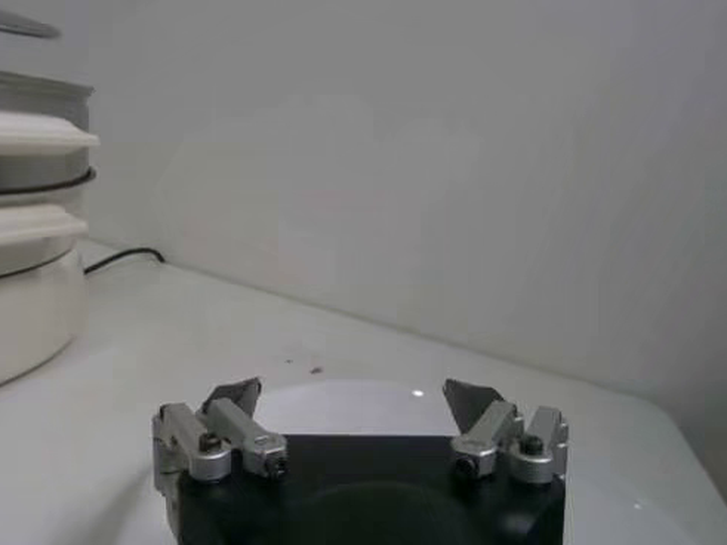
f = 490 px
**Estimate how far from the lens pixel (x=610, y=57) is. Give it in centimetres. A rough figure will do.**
47 centimetres

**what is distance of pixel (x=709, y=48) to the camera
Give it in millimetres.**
448 millimetres

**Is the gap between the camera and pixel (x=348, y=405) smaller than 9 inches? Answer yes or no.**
no

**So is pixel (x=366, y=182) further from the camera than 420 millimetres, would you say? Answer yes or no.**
yes

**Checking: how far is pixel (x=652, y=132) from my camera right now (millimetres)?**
476 millimetres

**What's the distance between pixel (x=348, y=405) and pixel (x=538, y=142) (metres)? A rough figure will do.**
0.33 metres

